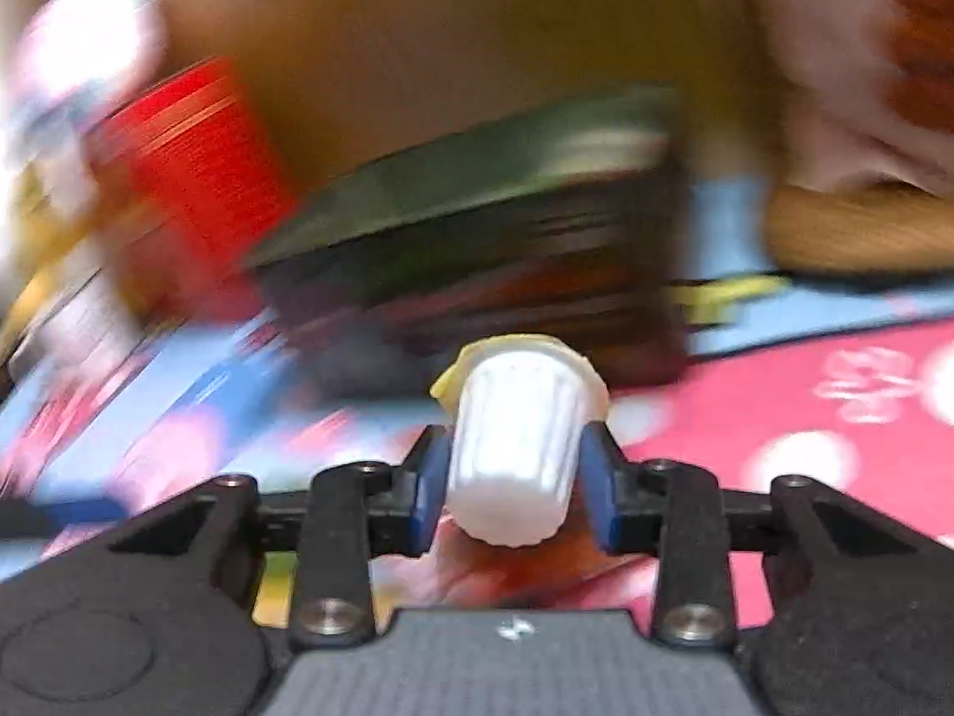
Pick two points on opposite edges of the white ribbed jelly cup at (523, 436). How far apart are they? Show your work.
Physical span ~ 5.3 cm
Opposite edges: (504, 546), (542, 335)
Span in the image = sqrt((542 - 504)**2 + (546 - 335)**2) = 214 px
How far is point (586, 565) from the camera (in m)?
0.16
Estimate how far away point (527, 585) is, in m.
0.17
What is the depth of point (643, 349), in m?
0.23
